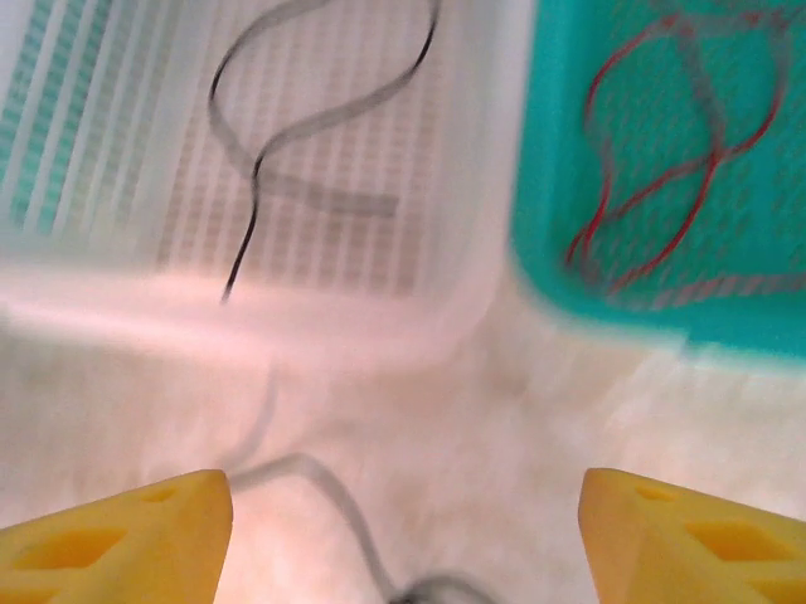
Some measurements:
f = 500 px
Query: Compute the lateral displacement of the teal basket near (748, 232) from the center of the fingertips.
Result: right: 18.6 centimeters
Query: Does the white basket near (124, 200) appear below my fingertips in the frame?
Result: no
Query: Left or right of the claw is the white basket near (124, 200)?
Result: left
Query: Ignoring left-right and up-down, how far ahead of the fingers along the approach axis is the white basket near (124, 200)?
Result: 23.9 centimeters
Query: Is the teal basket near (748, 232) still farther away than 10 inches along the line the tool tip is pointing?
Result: no
